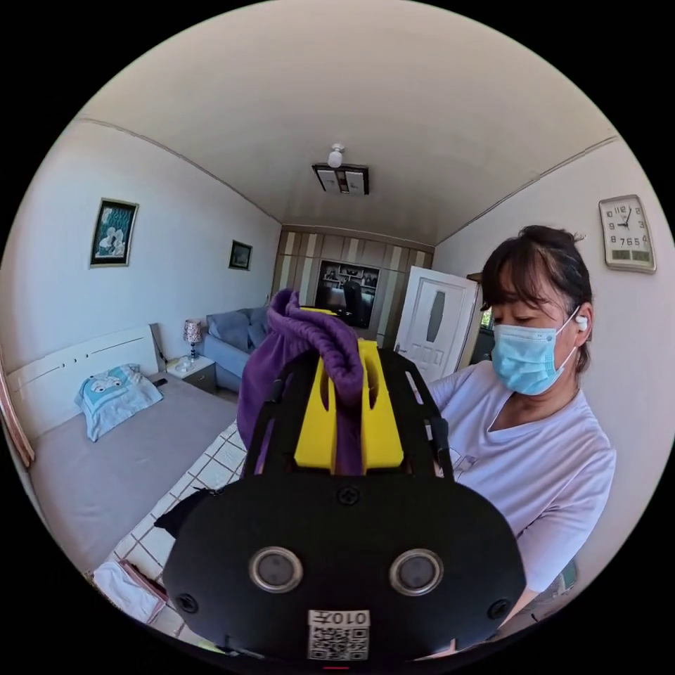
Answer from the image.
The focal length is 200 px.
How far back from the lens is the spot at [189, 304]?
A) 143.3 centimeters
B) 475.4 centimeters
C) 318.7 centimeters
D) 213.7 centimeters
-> D
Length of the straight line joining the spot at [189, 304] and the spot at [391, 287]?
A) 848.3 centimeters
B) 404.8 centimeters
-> B
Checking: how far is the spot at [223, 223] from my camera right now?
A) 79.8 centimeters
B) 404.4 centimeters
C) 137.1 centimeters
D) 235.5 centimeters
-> D
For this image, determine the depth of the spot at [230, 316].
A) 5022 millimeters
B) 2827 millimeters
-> B
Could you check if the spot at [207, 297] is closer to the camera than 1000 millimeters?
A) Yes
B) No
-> B
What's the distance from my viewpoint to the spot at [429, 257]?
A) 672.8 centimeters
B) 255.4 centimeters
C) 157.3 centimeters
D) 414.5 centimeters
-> D
